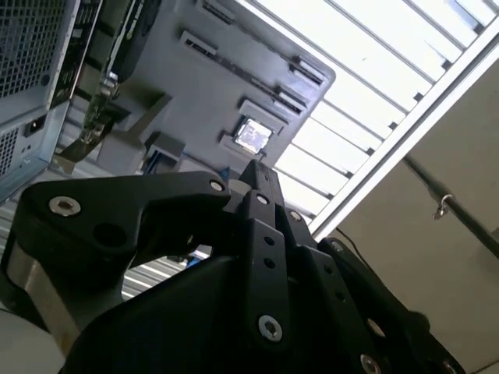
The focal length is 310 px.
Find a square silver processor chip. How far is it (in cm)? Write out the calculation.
Location: (253, 135)
Opposite edges: (240, 128), (266, 144)
Size in the image = √((266 - 240)² + (144 - 128)²) = 31 px
Actual size ≈ 3.5 cm
Depth = focal length × actual size / size in the image = 310 × 3.5 / 31 = 35.0 cm
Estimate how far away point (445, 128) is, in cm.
119.7
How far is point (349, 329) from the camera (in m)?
0.071
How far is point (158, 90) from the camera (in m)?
0.339
